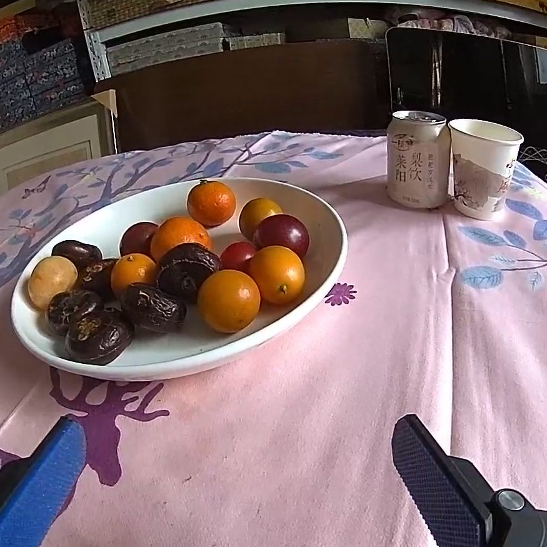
**Question:** How wide is the tangerine at (229, 301), so I know how far to open the claw? A rough figure will do.
**Answer:** 4 centimeters.

**Question:** The pale round fruit at (55, 273) is how far from the drink can at (416, 135)? A rough figure will do.
**Answer:** 32 centimeters.

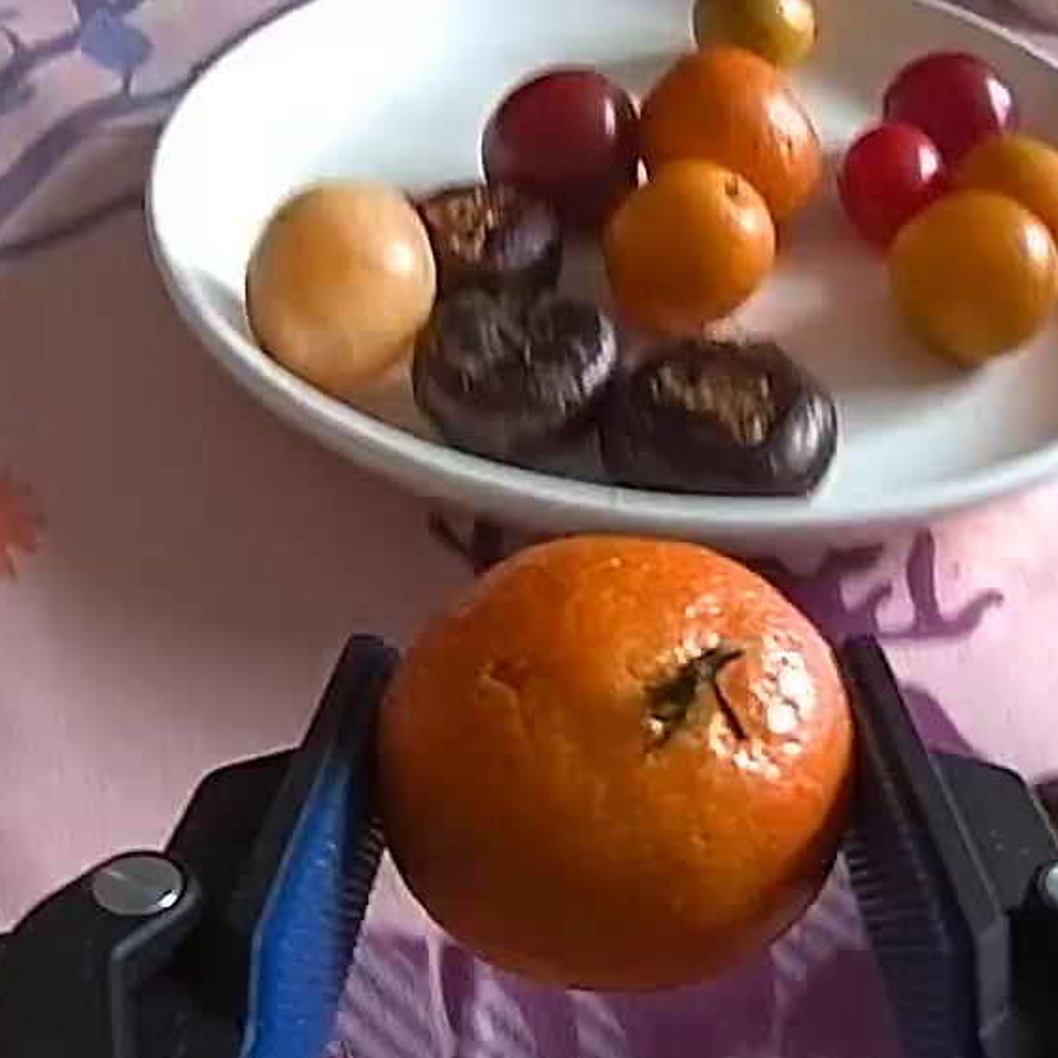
**Question:** How wide is the orange at (620, 743), so I know how far to open the claw? A rough figure will do.
**Answer:** 4 centimeters.

**Question:** The white oval plate at (378, 78) is how far from the orange at (620, 743)? A rough figure will do.
**Answer:** 27 centimeters.

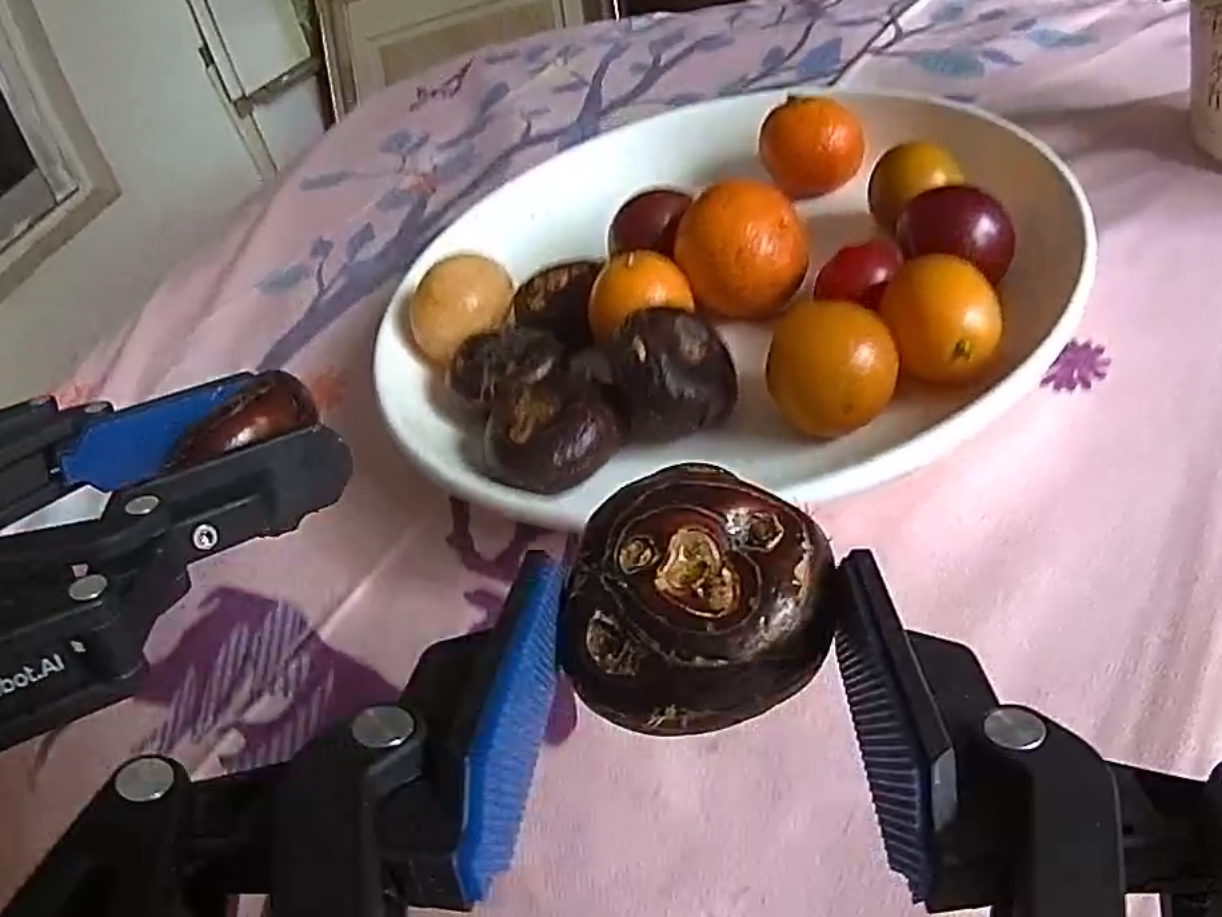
**Question:** How wide is the pale round fruit at (463, 295), so I know how far to open the claw? A rough figure will do.
**Answer:** 4 centimeters.

**Question:** The white plate at (551, 211) is how far from the pale round fruit at (463, 295)? A rough figure will do.
**Answer:** 10 centimeters.

